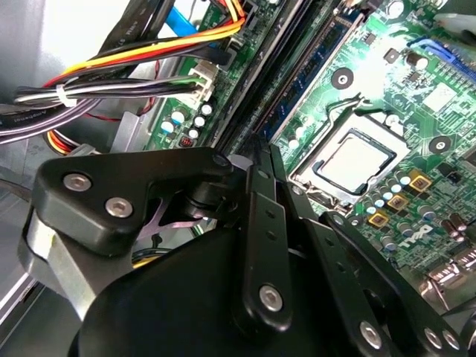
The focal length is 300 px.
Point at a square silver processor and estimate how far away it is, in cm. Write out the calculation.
Location: (361, 150)
Edges: (325, 192), (382, 125)
Size in pixels = sqrt((382 - 325)^2 + (192 - 125)^2) = 88 px
Physical size ≈ 5.4 cm
Distance from the camera = focal length * physical size / size in pixels = 300 * 5.4 / 88 = 18.4 cm
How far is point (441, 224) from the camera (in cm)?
20.8
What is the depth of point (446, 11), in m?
0.113
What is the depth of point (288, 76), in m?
0.159
